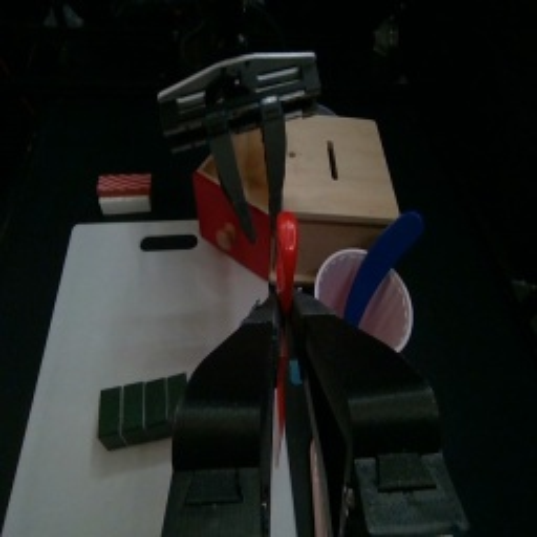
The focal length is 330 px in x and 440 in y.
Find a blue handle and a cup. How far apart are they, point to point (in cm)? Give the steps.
Blue handle: at (403, 231), depth ≈ 30.8 cm
Cup: at (389, 315), depth ≈ 34.2 cm
Offset across the image ≈ 6.3 cm
Depth offset = 34.2 - 30.8 = 3.4 cm
Distance = √(offset across the image² + depth offset²) = √(6.3² + 3.4²) = 7.2 cm
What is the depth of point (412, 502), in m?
0.07
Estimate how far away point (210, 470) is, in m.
0.07
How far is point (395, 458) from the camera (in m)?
0.07
